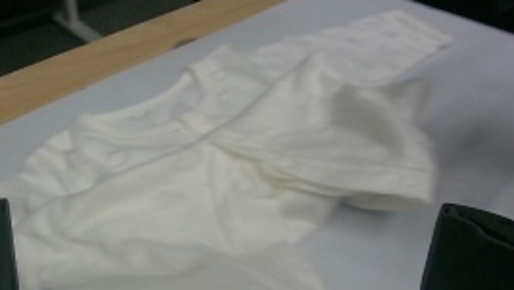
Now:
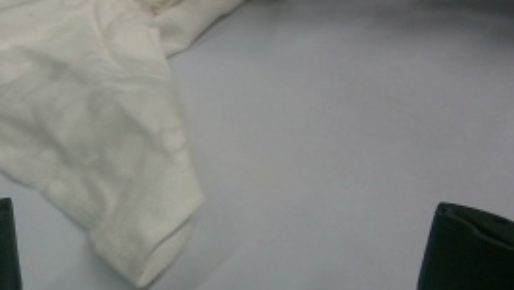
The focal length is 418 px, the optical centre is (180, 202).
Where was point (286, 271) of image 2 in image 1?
out of view
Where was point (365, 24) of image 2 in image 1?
[513, 201]
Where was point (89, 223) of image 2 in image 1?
out of view
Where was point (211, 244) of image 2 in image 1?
out of view
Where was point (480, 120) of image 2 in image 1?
out of view
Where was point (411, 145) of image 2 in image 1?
out of view
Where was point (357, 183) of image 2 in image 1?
out of view
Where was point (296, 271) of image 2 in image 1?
out of view
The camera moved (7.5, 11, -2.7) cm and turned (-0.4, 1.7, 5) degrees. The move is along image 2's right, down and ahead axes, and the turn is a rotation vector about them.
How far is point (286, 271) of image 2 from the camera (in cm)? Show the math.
Same point in image 1: out of view, so can't triangulate
Estimated depth ≈ 16.5 cm
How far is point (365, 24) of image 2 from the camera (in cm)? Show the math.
Same point in image 1: (513, 201)
Lens distortion: small
Corrected for the turn = (513, 201) rotated by (0.4, -1.7, -5) degrees = (492, 170)
Shift in y = 170 - 24 = 146 px
Pixels from centre = 170 - 202 = -32 px
Depth = (focal length × move down - pixels from centre × move ahead) / shift = (418 × 11 - (-32) × (-2.7)) / 146 = (4598 - 86.4) / 146 = 4511.6 / 146 = 30.9 cm
